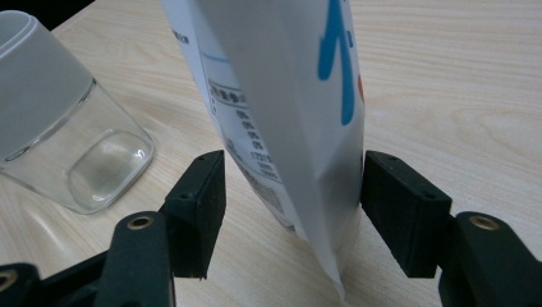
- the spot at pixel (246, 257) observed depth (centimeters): 14
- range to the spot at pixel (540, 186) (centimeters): 13
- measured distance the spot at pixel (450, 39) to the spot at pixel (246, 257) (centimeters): 20
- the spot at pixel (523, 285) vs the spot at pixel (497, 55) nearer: spot at pixel (523, 285)
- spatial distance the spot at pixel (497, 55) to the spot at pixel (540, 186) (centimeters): 10
